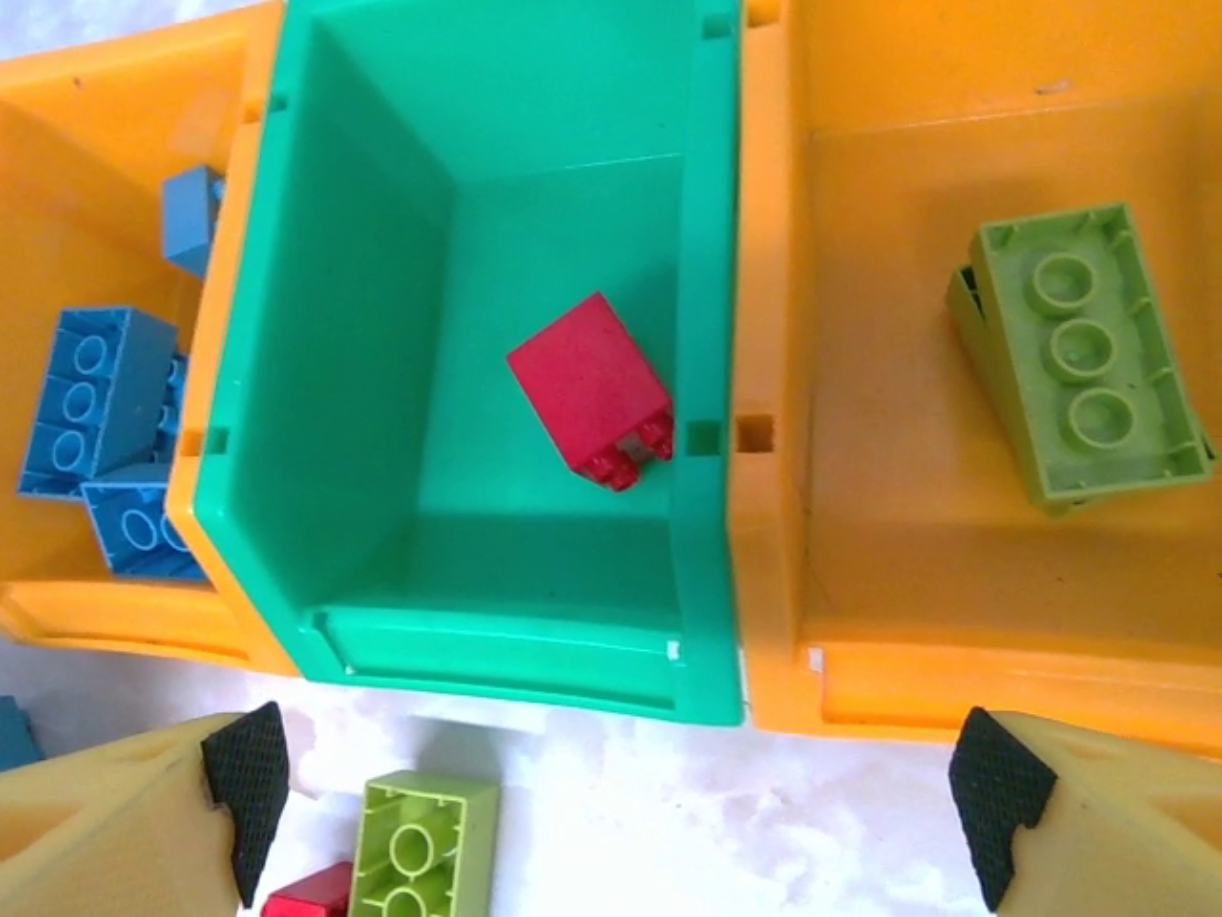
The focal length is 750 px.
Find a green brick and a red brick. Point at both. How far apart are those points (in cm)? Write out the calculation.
Green brick: pixel (424, 849), depth ≈ 20.4 cm
Red brick: pixel (594, 392), depth ≈ 19.5 cm
Difference in the image plane ≈ 13.2 cm
Depth difference = 20.4 - 19.5 = 0.9 cm
Total distance = √(difference in the image plane² + depth difference²) = √(13.2² + 0.9²) = 13.2 cm
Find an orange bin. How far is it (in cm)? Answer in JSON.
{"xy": [115, 115], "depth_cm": 23.7}
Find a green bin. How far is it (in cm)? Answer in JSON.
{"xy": [480, 660], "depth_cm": 18.5}
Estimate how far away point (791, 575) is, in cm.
14.4
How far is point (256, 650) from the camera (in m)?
0.204
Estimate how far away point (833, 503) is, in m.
0.202
